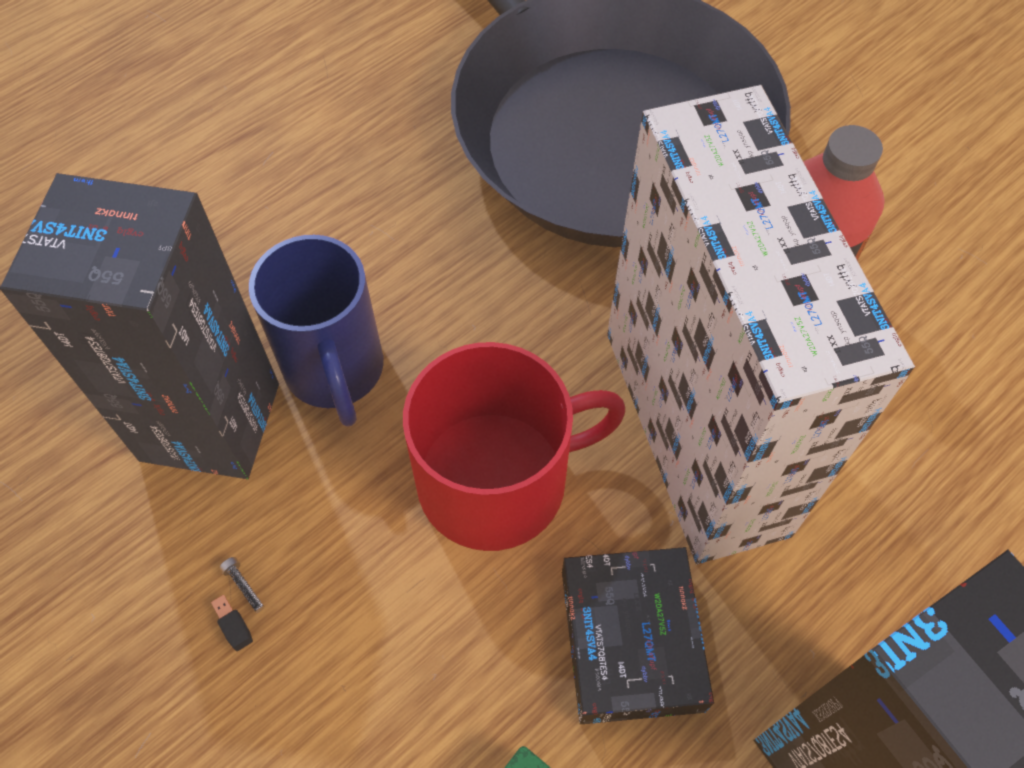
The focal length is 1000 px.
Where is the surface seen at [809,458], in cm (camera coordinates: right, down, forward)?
(14.3, 3.6, 48.4)

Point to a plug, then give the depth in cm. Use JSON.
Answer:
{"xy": [232, 624], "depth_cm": 56.7}

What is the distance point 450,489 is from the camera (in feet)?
1.73

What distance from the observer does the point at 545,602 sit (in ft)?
1.92

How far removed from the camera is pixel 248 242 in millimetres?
708

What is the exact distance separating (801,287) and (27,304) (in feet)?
1.15

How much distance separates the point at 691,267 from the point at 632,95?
33.8 cm

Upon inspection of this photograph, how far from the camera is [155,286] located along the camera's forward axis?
45.6 centimetres

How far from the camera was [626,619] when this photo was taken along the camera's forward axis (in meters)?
0.55

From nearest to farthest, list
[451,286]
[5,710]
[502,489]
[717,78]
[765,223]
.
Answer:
[765,223]
[502,489]
[5,710]
[451,286]
[717,78]

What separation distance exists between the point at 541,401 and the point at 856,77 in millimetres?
400

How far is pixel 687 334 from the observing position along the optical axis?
50.4 centimetres

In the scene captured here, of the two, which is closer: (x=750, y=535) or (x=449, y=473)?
(x=750, y=535)

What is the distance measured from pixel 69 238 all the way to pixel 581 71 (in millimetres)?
442

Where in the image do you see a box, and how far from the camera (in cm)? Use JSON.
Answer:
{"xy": [743, 324], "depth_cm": 42.8}

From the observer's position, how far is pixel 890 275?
0.69m

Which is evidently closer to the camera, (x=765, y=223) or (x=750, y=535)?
(x=765, y=223)

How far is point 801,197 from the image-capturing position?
0.46 metres

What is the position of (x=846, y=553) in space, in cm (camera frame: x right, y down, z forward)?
(19.9, 10.1, 59.9)
